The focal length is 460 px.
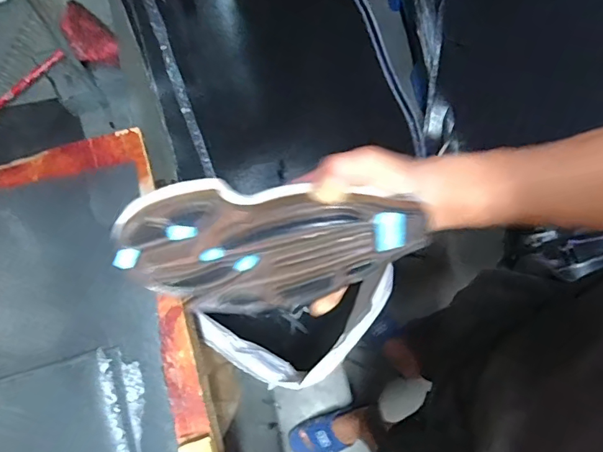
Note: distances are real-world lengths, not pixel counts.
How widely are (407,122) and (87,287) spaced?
0.973m

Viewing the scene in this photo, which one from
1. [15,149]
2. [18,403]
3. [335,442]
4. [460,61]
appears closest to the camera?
[18,403]

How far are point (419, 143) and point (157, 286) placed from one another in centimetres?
102.1

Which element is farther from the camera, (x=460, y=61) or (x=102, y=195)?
(x=460, y=61)

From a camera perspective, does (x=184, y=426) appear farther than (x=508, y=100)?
No

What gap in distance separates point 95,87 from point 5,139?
323 mm

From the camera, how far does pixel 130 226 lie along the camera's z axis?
13.11 inches

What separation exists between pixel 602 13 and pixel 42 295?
67.08 inches

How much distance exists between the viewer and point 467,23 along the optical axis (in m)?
1.548

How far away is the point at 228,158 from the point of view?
3.762ft

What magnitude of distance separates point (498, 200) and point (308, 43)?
3.387 ft

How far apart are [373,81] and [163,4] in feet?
1.993

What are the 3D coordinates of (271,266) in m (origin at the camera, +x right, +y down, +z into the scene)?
(-0.024, 0.033, 0.369)

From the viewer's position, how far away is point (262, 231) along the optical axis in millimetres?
343

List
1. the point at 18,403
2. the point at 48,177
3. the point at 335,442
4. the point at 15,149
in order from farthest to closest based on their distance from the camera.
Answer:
the point at 15,149, the point at 335,442, the point at 48,177, the point at 18,403

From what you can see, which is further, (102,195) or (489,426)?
(102,195)

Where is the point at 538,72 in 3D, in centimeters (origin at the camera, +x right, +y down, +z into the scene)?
(82.7, -53.7, 162.6)

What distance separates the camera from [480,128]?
5.951ft

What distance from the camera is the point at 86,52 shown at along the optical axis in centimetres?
132.9

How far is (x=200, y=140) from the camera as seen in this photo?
45.54 inches

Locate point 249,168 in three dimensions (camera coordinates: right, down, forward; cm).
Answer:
(-13.1, -14.3, 114.7)

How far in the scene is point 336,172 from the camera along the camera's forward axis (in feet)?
1.068

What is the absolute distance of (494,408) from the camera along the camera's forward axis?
0.381 metres
